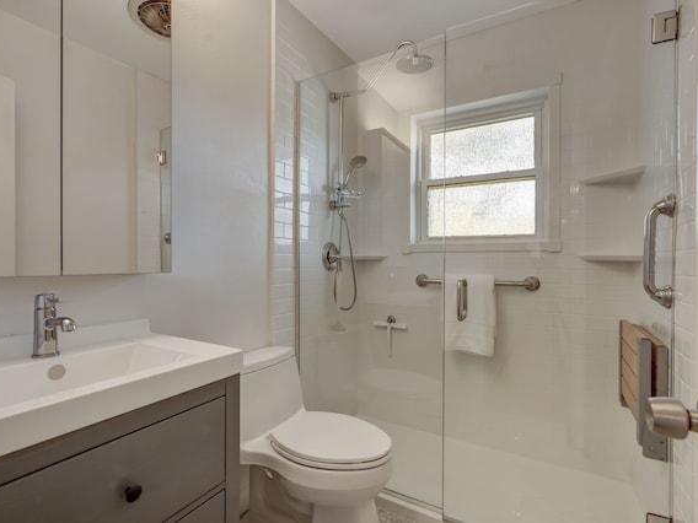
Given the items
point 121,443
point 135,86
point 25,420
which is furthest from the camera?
point 135,86

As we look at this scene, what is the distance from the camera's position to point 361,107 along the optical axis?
2.25 m

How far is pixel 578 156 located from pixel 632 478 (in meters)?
1.59

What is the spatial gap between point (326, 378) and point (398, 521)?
783mm

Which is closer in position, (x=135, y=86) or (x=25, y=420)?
(x=25, y=420)

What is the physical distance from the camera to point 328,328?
7.43ft

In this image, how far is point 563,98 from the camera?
2.06m

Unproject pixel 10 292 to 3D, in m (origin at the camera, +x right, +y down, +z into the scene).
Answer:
(-0.89, 0.08, 0.99)

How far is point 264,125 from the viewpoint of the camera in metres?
1.87

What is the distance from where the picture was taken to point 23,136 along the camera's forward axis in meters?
0.98

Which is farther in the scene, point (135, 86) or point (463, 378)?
point (463, 378)

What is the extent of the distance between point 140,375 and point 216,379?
0.22 metres

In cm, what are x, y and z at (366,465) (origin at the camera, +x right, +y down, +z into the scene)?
(6, 70, 133)

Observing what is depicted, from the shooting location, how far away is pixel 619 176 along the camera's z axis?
184 cm

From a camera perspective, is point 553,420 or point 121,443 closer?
point 121,443

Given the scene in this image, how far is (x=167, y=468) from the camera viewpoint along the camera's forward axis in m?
0.88

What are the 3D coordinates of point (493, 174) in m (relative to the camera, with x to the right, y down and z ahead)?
(0.84, -0.51, 2.28)

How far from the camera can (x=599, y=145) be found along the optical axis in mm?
1975

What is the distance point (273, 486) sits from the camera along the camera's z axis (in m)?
1.65

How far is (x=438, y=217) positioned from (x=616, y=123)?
958mm

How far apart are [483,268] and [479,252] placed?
0.31 ft

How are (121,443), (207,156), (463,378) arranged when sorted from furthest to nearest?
(463,378) → (207,156) → (121,443)

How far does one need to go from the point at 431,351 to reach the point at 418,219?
2.49 ft
